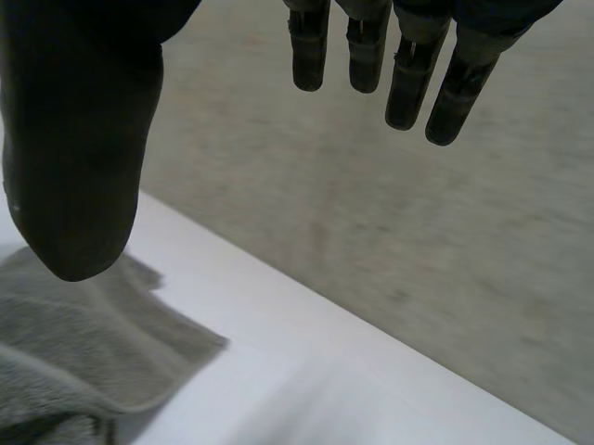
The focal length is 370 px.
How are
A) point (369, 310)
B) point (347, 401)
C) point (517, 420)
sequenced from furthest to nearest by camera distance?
point (369, 310) > point (517, 420) > point (347, 401)

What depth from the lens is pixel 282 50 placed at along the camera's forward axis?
701 millimetres

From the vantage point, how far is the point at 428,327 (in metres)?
0.620

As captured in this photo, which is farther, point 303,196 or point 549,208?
point 303,196

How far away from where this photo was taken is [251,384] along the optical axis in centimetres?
39.5

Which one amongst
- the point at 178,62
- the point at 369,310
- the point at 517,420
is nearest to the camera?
the point at 517,420

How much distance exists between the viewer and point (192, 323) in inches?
18.22

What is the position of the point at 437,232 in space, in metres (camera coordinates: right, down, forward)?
(0.238, 0.021, 0.603)

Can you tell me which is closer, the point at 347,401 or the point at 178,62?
the point at 347,401

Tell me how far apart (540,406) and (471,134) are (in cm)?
43.2

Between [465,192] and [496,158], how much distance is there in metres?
0.067

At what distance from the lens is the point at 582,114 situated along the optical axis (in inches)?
20.04

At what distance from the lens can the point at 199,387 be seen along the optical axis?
0.370 metres

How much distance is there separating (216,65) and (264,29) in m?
0.129

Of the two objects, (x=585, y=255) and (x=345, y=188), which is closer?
(x=585, y=255)

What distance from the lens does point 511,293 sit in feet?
1.844

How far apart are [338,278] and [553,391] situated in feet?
1.214

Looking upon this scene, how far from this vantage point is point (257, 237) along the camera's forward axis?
2.478ft

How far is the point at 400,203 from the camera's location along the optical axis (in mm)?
626

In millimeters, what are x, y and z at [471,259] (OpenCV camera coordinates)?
(285, 64, 583)

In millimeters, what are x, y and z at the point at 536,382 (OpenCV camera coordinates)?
(373, 250, 555)

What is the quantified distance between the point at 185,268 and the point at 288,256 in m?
0.212

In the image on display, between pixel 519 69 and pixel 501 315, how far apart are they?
0.375m
